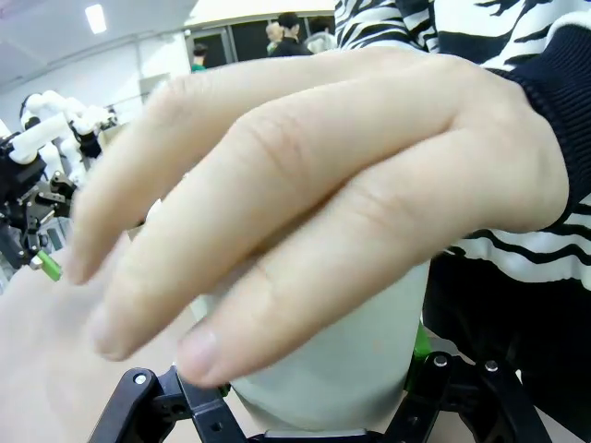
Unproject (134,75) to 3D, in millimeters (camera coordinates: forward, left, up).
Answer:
(5196, 2937, 2798)

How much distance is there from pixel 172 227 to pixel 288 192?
2.8 cm

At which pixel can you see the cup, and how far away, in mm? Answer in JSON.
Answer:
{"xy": [355, 346], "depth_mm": 94}

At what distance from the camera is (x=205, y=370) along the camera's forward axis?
0.221ft

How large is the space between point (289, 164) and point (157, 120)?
0.128 feet

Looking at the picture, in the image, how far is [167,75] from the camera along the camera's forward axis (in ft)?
18.052

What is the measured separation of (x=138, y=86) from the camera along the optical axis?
5.291 m

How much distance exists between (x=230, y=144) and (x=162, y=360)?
30.6 centimetres

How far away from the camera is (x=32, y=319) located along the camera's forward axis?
406 mm

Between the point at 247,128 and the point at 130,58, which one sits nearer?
the point at 247,128

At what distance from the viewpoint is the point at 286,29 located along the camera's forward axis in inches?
102.91

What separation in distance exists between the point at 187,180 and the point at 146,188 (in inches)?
0.67

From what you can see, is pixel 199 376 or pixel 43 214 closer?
pixel 199 376

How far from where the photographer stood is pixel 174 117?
0.080m

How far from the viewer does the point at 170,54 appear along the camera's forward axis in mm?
5408

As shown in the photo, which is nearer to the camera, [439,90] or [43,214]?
[439,90]

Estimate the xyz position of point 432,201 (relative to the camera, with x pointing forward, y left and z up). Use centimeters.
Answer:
(7.1, -3.1, 0.6)

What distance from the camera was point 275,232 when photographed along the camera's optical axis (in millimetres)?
82
